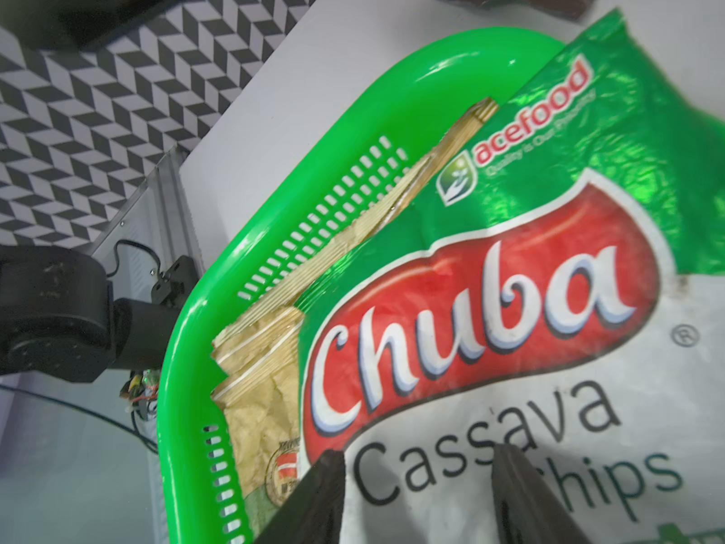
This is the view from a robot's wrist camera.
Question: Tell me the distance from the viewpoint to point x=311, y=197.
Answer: Roughly 0.187 meters

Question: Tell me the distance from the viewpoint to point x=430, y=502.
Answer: Roughly 0.086 meters

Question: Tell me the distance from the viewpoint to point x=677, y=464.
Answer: Roughly 0.064 meters

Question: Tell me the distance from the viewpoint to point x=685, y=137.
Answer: Roughly 0.076 meters

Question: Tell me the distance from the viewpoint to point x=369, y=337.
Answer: Roughly 0.117 meters

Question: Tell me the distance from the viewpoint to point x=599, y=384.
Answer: Roughly 0.077 meters

